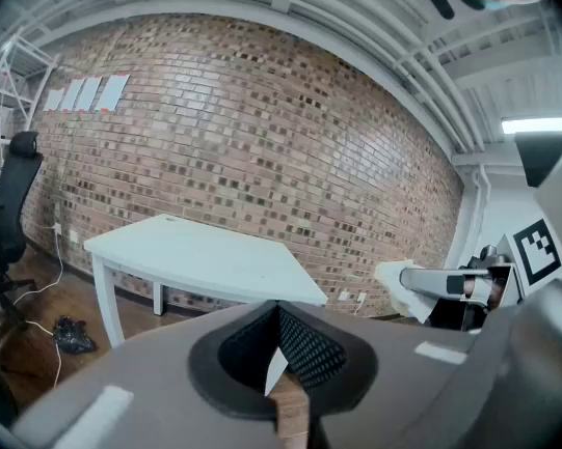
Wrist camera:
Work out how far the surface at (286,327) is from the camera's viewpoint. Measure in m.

0.092 m

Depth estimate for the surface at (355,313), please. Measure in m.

1.440 m

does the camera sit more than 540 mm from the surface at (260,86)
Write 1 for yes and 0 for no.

1

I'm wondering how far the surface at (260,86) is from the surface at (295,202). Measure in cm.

83.1 cm

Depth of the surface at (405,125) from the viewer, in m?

1.194 m

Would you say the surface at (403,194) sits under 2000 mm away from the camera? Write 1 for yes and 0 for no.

1

